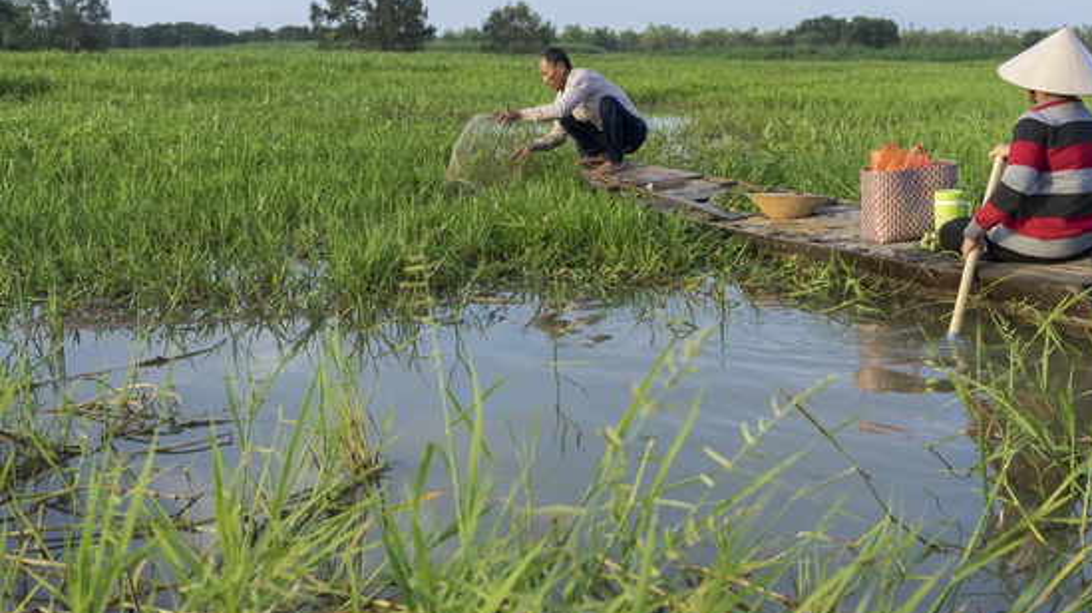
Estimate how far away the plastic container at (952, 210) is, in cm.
510.9
